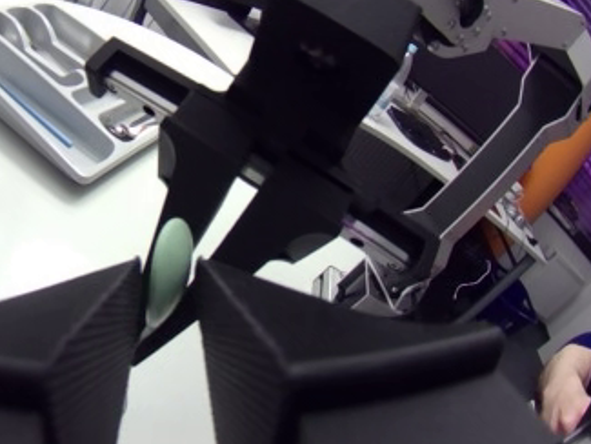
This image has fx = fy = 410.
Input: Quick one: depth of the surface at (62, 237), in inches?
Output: Its depth is about 14.4 inches.
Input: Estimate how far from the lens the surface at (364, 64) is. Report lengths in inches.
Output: I'd estimate 4.4 inches.
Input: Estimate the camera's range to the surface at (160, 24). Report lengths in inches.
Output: Its depth is about 46.6 inches.
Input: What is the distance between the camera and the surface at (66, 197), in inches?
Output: Estimated at 15.7 inches.
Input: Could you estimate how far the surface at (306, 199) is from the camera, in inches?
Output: Roughly 5.5 inches from the viewpoint.
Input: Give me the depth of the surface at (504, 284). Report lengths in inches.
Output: Depth: 68.1 inches.
